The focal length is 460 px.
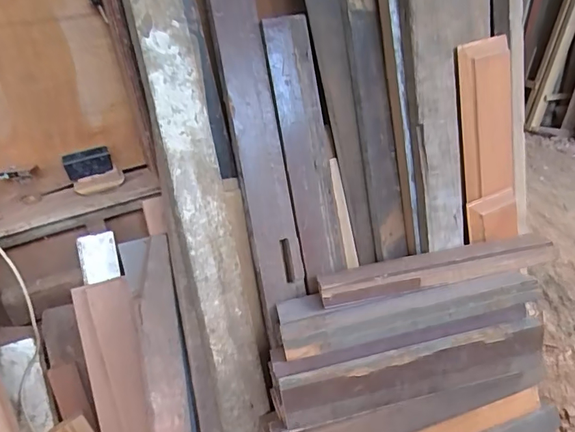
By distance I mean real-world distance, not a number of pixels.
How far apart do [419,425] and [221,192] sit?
0.80m

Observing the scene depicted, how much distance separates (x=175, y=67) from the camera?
1102 millimetres

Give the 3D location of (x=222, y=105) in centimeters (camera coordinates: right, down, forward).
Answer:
(-18.1, -30.5, 126.9)

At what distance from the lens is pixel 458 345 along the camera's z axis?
3.657 feet

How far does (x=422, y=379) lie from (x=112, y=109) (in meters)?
1.10

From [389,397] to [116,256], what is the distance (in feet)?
2.85

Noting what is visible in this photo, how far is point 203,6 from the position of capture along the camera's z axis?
1.10 metres

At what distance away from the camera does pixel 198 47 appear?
1.13m

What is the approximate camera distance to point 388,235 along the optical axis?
1.52m

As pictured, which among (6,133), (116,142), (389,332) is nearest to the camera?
(389,332)

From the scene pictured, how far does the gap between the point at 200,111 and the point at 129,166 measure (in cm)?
36.8

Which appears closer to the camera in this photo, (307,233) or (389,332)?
(389,332)

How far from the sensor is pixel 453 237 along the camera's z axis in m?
1.38

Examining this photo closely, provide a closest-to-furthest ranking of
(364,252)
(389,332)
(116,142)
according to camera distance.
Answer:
(389,332) → (116,142) → (364,252)

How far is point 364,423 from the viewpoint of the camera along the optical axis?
3.636ft

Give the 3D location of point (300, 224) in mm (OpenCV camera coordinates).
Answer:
(39, 27, 1415)

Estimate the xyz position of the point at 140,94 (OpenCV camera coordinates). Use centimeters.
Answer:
(-38.4, -31.8, 120.2)

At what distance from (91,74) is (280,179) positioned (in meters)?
0.62

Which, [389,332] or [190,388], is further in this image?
[190,388]

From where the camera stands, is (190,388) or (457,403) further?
(190,388)

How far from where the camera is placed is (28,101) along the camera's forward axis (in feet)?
4.03

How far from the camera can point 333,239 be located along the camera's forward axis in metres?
1.48

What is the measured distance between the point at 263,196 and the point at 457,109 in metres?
0.67
